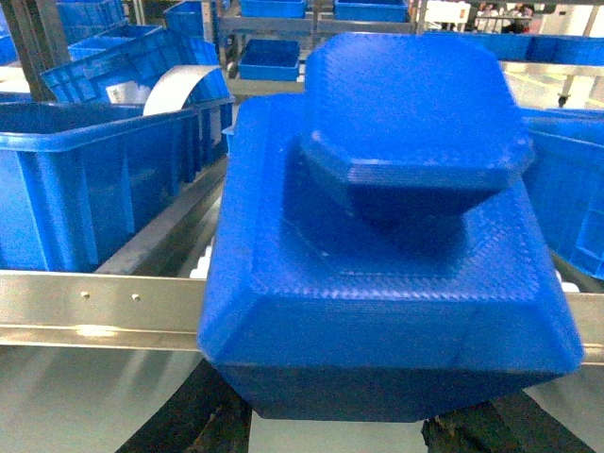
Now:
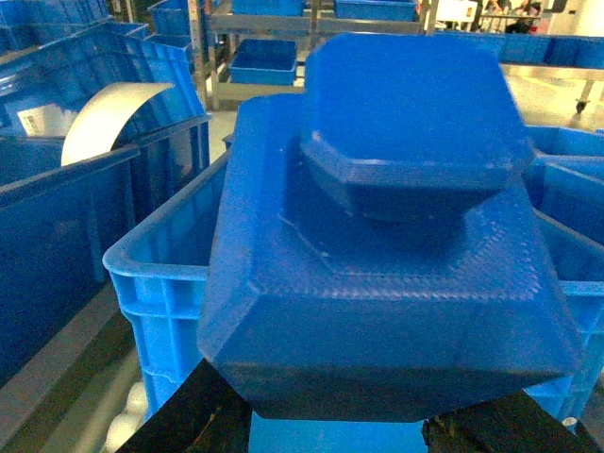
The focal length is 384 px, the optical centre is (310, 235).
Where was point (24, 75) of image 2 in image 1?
[114, 60]
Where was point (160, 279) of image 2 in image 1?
hidden
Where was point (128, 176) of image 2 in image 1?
[189, 129]
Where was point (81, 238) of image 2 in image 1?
[167, 163]
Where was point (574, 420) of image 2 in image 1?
hidden
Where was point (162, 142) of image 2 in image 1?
[205, 112]
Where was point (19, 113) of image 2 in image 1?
[107, 88]
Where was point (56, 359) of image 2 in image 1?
[167, 221]
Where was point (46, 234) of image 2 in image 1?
[155, 152]
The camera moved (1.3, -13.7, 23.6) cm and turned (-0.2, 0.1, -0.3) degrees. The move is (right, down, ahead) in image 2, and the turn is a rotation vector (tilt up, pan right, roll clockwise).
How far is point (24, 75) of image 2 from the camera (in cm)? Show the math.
Same point in image 1: (114, 60)
Lens distortion: small
Without the rotation = (114, 60) rotated by (0.2, -0.1, 0.3) degrees = (114, 57)
Disparity in x = 114 - 24 = 90 px
Pixels from centre = 114 - 310 = -196 px
Depth = (focal length × move right - pixels from centre × move ahead) / disparity = (384 × 1.3 - (-196) × 23.6) / 90 = (499.2 - (-4625.6)) / 90 = 5124.8 / 90 = 56.9 cm
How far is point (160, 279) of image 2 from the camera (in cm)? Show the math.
Same point in image 1: hidden, so can't triangulate
Depth by eye ≈ 21.0 cm
